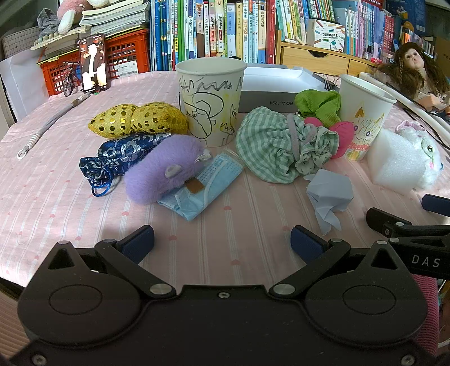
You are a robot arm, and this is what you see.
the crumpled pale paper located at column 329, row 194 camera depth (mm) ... 153
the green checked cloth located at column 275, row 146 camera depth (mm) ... 186
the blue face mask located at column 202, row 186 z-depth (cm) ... 17.3
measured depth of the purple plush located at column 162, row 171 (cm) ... 15.3
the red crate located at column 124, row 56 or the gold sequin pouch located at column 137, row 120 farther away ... red crate
